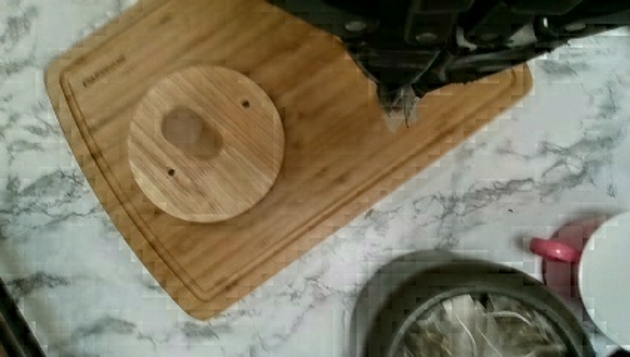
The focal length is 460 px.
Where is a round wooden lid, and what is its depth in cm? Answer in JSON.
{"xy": [207, 140], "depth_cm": 37.5}
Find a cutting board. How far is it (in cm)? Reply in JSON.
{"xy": [348, 161], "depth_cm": 44.1}
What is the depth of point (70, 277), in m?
0.449
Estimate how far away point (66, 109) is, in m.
0.453
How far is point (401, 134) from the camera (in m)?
0.445
